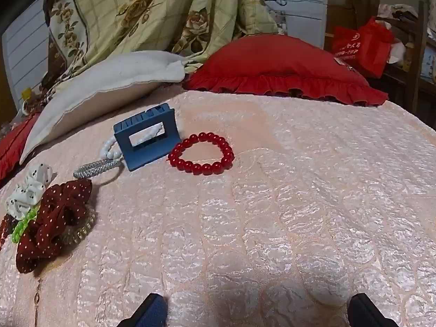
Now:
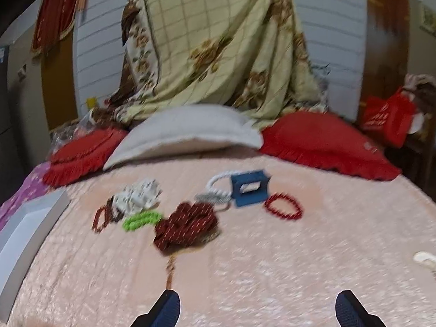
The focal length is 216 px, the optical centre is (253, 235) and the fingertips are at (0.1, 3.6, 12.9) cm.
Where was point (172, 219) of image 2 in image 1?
[35, 219]
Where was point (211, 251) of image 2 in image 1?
[78, 260]
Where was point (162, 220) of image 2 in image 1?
[30, 222]
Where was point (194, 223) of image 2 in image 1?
[48, 220]
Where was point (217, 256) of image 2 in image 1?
[83, 268]
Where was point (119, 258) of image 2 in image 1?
[5, 288]
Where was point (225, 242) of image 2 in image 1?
[98, 239]
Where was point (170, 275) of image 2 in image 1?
[36, 311]
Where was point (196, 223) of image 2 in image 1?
[49, 219]
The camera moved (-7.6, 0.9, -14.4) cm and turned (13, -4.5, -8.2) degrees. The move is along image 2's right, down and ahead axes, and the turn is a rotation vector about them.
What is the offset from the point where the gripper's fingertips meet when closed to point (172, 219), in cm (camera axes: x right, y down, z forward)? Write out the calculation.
Match in image 1: (35, 219)
Lens distortion: too large to triangulate
Estimated depth ≈ 28.2 cm
Right of the camera ≈ -11.2 cm
Down from the camera ≈ -2.2 cm
From the fingertips = (right, down, depth) - fingertips = (-11.2, -2.2, 28.2) - (0.1, 3.6, 12.9) = (-11.3, -5.8, 15.3) cm
Between the fingers? no
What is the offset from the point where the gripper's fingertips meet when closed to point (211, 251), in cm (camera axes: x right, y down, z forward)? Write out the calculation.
Match in image 1: (78, 260)
Lens distortion: too large to triangulate
Estimated depth ≈ 27.4 cm
Right of the camera ≈ -5.5 cm
Down from the camera ≈ 2.1 cm
From the fingertips = (right, down, depth) - fingertips = (-5.5, 2.1, 27.4) - (0.1, 3.6, 12.9) = (-5.6, -1.5, 14.5) cm
Between the fingers? no
